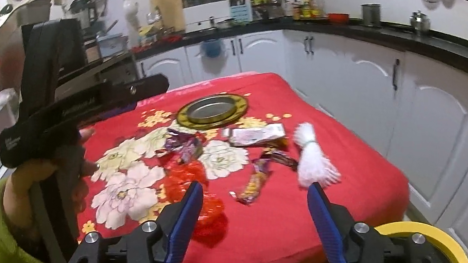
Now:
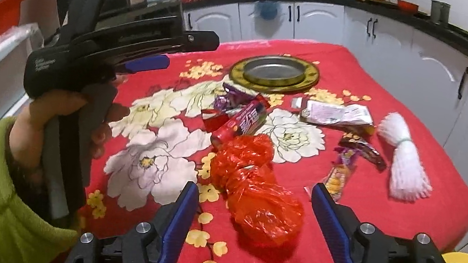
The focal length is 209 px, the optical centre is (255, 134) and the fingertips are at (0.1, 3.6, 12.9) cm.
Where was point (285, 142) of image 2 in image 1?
[218, 163]
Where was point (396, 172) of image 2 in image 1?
[301, 168]
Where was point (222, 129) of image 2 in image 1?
[169, 162]
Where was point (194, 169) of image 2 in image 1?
[155, 193]
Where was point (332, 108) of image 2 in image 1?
[253, 131]
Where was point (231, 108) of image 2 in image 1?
[177, 146]
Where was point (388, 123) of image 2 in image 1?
[298, 132]
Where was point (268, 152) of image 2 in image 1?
[200, 171]
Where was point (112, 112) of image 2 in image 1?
[84, 167]
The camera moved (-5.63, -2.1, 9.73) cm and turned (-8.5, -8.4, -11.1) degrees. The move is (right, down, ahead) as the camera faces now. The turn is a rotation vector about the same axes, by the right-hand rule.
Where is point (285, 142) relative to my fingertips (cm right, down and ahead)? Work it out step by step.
Match in image 1: (218, 163)
Lens distortion: small
Corrected for the turn = (218, 163) rotated by (8.5, 8.4, 11.1) degrees = (247, 127)
Shift in x = 247 - 285 = -38 px
Pixels from centre = 247 - 255 = -8 px
Depth = (focal length × move right - pixels from centre × move ahead) / shift = (209 × (-5.63) - (-8) × 9.73) / (-38) = (-1176.67 - (-77.84)) / (-38) = -1098.83 / (-38) = 28.9 cm
Right of the camera = (x - centre x) × depth / focal length = (285 - 255) × 28.9 / 209 = 4.1 cm
Down from the camera = (y - centre y) × depth / focal length = (142 - 134) × 28.9 / 209 = 1.1 cm
From the fingertips = (right, down, depth) - fingertips = (4.1, 1.1, 28.9) - (0.1, 3.6, 12.9) = (4.0, -2.5, 16.0) cm
Would the fingertips close on that exact spot? no
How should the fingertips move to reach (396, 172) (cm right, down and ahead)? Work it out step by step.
Match in image 1: (301, 168)
Lens distortion: too large to triangulate
Depth ≈ 19.7 cm
Right of the camera ≈ 16.2 cm
Down from the camera ≈ 4.4 cm
From the fingertips = (right, down, depth) - fingertips = (16.2, 4.4, 19.7) - (0.1, 3.6, 12.9) = (16.1, 0.8, 6.8) cm
Would the fingertips close on that exact spot? no
